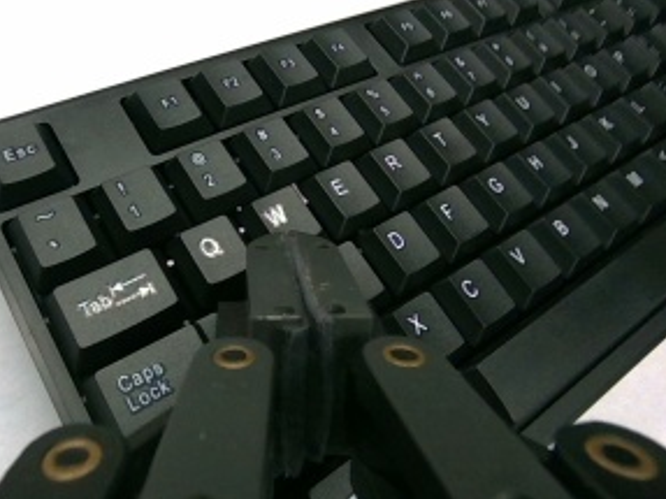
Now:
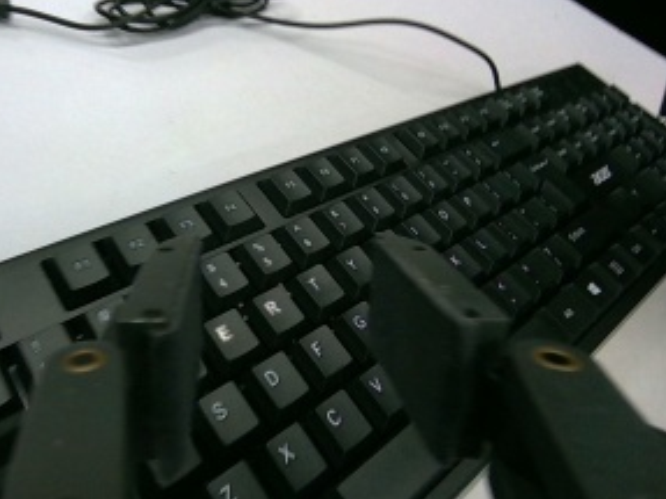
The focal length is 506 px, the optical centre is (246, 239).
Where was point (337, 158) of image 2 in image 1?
[461, 0]
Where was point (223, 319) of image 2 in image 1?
[337, 171]
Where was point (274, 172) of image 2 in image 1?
[388, 12]
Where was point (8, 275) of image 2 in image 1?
[84, 110]
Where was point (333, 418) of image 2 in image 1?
[469, 290]
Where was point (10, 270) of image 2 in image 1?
[86, 105]
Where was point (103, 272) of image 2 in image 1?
[195, 112]
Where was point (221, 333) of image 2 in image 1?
[335, 186]
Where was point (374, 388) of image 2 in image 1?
[516, 260]
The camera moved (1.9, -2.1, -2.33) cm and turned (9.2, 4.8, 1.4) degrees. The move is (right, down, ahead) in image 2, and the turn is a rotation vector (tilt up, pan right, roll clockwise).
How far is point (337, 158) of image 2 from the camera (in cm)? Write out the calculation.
Same point in image 1: (461, 0)
Lens distortion: small
Corrected for the turn = (461, 0) rotated by (-9.2, -4.8, -1.4) degrees = (397, 94)
Disparity in y = 94 − 158 = -64 px
Pixels from centre = 94 − 239 = -145 px
Depth = (focal length × move down − pixels from centre × move ahead) ÷ disparity = (506 × (-2.1) − (-145) × (-2.33)) ÷ (-64) = (-1062.6 − 337.85) ÷ (-64) = -1400.45 ÷ (-64) = 21.9 cm
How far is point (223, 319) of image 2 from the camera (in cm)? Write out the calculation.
Same point in image 1: (337, 171)
Lens distortion: small
Corrected for the turn = (337, 171) rotated by (-9.2, -4.8, -1.4) degrees = (292, 251)
Disparity in x = 292 − 223 = 69 px
Pixels from centre = 292 − 246 = 46 px
Depth = (focal length × move right − pixels from centre × move ahead) ÷ disparity = (506 × 1.9 − 46 × (-2.33)) ÷ 69 = (961.4 − (-107.18)) ÷ 69 = 1068.58 ÷ 69 = 15.5 cm
